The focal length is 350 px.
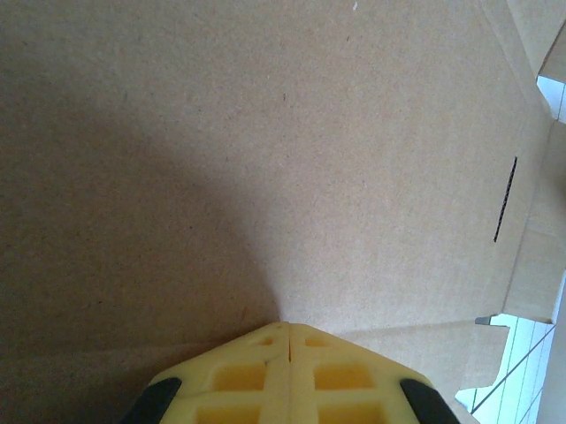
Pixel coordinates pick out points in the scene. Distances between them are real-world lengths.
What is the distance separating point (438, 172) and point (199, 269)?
4.70 inches

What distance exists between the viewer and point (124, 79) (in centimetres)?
6.0

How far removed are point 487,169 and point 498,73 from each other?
5.2 centimetres

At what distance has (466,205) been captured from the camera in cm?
18.3

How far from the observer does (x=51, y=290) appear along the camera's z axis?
58 mm

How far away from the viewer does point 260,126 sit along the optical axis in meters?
0.082

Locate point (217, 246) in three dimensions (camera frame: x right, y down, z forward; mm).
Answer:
(-15, 7, 79)

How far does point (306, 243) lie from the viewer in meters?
0.100

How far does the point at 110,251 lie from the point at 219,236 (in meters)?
0.024

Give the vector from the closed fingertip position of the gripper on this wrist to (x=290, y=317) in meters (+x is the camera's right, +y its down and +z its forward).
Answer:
(0.001, -0.004, 0.007)

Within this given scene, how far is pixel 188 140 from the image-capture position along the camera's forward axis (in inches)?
2.77

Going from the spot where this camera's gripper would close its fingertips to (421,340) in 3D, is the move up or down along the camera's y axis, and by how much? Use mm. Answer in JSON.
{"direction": "down", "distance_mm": 27}

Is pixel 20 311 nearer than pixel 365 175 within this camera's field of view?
Yes

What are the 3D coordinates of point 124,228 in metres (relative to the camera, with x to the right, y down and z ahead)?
(-0.029, 0.003, 0.064)

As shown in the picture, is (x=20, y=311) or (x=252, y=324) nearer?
(x=20, y=311)

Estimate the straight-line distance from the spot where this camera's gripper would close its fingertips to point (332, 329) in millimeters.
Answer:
27

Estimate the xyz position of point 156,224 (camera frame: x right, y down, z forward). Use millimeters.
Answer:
(-25, 2, 69)

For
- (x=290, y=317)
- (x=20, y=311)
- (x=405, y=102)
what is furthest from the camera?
(x=405, y=102)

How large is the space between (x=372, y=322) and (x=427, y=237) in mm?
49

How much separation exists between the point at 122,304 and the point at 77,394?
1.8 cm

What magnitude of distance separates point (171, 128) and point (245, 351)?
0.049 metres

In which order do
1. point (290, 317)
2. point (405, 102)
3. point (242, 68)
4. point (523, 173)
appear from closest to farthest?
point (242, 68) → point (290, 317) → point (405, 102) → point (523, 173)

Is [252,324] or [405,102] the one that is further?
[405,102]

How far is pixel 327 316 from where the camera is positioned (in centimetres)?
11.3

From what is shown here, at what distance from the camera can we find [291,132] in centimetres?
8.9

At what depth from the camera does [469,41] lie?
0.155 meters

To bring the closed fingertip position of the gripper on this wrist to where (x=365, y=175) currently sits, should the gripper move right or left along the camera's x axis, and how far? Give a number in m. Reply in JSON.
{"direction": "right", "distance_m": 0.026}
